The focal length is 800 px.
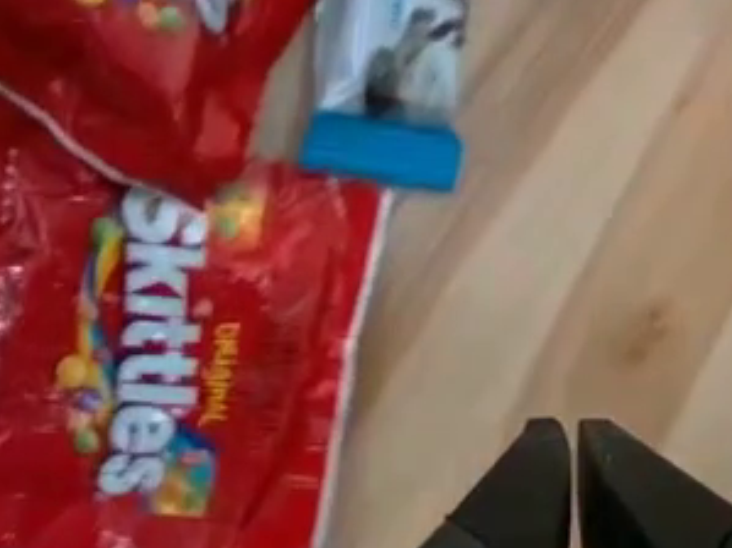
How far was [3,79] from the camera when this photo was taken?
143mm

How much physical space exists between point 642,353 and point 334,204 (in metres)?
0.08

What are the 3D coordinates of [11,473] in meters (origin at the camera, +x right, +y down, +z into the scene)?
(-0.065, 0.037, 0.158)

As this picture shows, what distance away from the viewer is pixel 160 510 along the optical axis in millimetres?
163

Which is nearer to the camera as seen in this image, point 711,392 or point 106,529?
point 106,529

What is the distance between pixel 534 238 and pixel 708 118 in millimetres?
52

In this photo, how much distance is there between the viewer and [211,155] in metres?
0.15

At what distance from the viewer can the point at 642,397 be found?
7.15 inches

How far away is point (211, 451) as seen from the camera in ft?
0.54

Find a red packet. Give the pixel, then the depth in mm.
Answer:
(140, 373), 160 mm

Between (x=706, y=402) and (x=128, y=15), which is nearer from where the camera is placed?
(x=128, y=15)

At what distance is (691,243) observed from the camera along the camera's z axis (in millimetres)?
180

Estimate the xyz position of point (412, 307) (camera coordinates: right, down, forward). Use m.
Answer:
(0.010, 0.007, 0.170)

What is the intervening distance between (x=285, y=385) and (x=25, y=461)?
0.160ft

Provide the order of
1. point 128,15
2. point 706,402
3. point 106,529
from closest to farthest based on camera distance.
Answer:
point 128,15
point 106,529
point 706,402

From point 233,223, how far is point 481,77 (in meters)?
0.06

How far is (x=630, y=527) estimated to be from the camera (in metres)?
0.07

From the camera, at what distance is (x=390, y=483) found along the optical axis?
17.3 cm
